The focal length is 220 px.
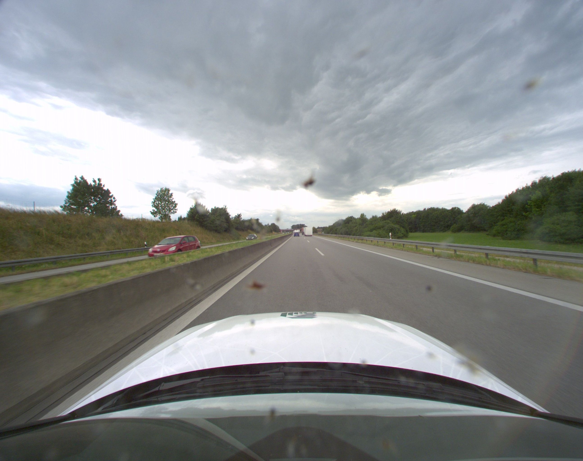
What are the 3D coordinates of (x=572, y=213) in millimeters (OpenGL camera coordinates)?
(45064, 2485, -35507)

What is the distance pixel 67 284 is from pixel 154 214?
50995mm

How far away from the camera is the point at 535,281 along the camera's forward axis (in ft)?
20.2

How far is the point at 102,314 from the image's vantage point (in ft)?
9.49

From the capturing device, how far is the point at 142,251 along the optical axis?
86.9 feet

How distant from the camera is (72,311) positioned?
2.53 m

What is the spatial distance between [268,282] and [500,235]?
7249cm

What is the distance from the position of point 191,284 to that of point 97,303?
2366 mm

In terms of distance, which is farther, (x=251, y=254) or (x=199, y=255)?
(x=251, y=254)

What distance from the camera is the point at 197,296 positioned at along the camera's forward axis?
5085mm

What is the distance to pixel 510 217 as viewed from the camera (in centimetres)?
5452

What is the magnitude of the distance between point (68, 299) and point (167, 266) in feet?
7.88

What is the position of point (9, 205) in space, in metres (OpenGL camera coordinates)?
(-26.11, 2.16, -19.89)

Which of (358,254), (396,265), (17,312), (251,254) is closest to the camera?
(17,312)

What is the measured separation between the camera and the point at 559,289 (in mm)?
5305

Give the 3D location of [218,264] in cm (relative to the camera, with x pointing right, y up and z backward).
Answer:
(-248, -112, -705)

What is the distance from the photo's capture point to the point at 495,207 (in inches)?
2735

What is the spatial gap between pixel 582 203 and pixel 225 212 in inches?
2978

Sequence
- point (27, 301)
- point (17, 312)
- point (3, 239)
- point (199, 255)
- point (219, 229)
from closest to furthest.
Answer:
point (17, 312)
point (27, 301)
point (199, 255)
point (3, 239)
point (219, 229)

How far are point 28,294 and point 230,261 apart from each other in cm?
556

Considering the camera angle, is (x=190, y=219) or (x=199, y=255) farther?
(x=190, y=219)

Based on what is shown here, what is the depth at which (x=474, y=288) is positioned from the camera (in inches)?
215

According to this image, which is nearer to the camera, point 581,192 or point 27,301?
point 27,301
